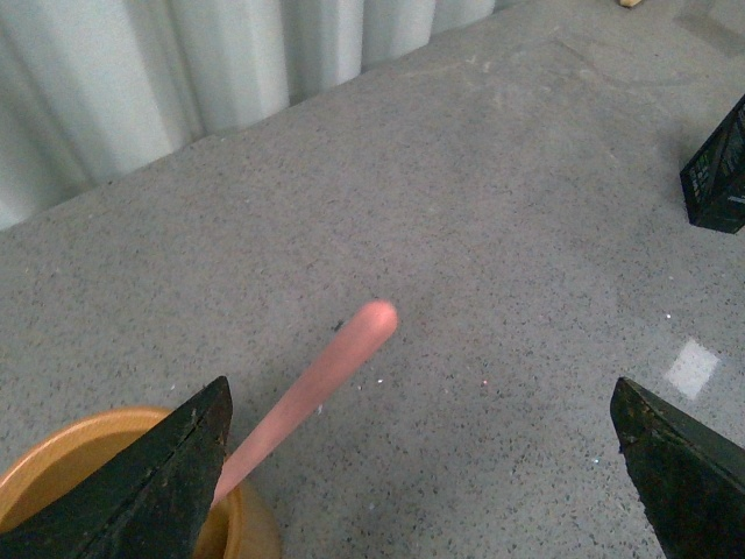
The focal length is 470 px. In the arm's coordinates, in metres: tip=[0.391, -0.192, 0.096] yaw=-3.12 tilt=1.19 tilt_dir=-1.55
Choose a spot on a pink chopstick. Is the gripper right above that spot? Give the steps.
Pink chopstick: at (316, 390)
Going straight down, the gripper lands at: (378, 545)
Error right in the image ≈ -0.022 m
Error up in the image ≈ 0.004 m
Image right, in the arm's axes = (cos(yaw), sin(yaw)) = (cos(-3.12), sin(-3.12)) = (-1.000, -0.022)
Image up, in the arm's axes = (-sin(yaw), cos(yaw)) = (0.022, -1.000)
Move = error right · image right + error up · image up = -0.022 · (-1.000, -0.022) + 0.004 · (0.022, -1.000) = (0.022, -0.004) m
Target = tip + move = (0.391, -0.192) + (0.022, -0.004) = (0.413, -0.196) m
Length of the move = √(0.022² + (-0.004)²) = 0.022 m
Lined up (within 0.02 m)? 0.022 ≥ 0.02, so no
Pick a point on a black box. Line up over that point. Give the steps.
Black box: at (716, 175)
Going straight down, the gripper lands at: (378, 545)
Error right in the image ≈ 0.294 m
Error up in the image ≈ 0.284 m
Image right, in the arm's axes = (cos(yaw), sin(yaw)) = (cos(-3.12), sin(-3.12)) = (-1.000, -0.022)
Image up, in the arm's axes = (-sin(yaw), cos(yaw)) = (0.022, -1.000)
Move = error right · image right + error up · image up = 0.294 · (-1.000, -0.022) + 0.284 · (0.022, -1.000) = (-0.288, -0.290) m
Target = tip + move = (0.391, -0.192) + (-0.288, -0.290) = (0.103, -0.482) m
Length of the move = √((-0.288)² + (-0.290)²) = 0.409 m
Lined up to begin with (within 0.02 m)? 0.409 ≥ 0.02, so no
